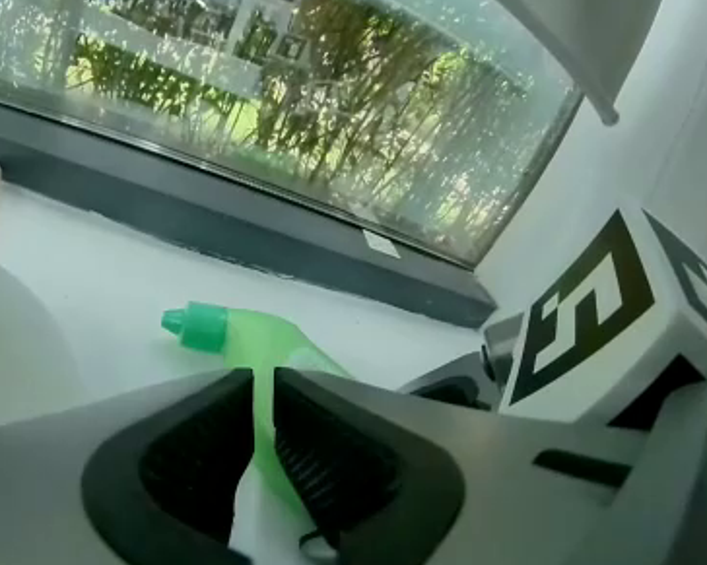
Okay, the spot at (461, 338) versus the spot at (338, 78): which one's closer to the camera? Return JSON.
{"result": "spot at (338, 78)"}
Who is nearer to the camera, the spot at (424, 323) or the spot at (61, 249)? Return JSON.
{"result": "spot at (61, 249)"}
Which is closer: the spot at (443, 216), the spot at (488, 99)? Return JSON.
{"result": "spot at (488, 99)"}
From this vantage point, how far off is the spot at (406, 94) (centimetres)? Return JSON.
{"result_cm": 30.6}
Kindly provide the distance between the spot at (406, 94) and the spot at (461, 338). Report lengths in centimetres. Return JSON.
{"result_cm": 30.1}
